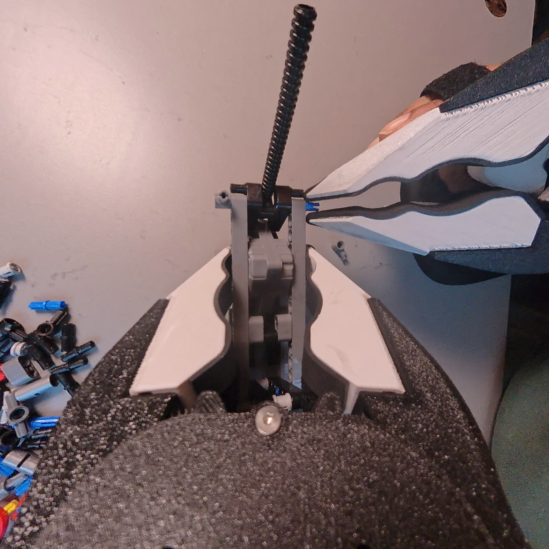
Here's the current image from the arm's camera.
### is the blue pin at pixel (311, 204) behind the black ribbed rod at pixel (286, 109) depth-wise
Yes

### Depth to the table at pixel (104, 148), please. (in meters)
0.149 m

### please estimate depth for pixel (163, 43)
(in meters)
0.164 m

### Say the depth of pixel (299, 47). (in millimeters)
75 mm

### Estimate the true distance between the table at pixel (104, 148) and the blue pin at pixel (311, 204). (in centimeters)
13.9 cm

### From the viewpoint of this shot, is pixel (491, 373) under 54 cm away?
Yes

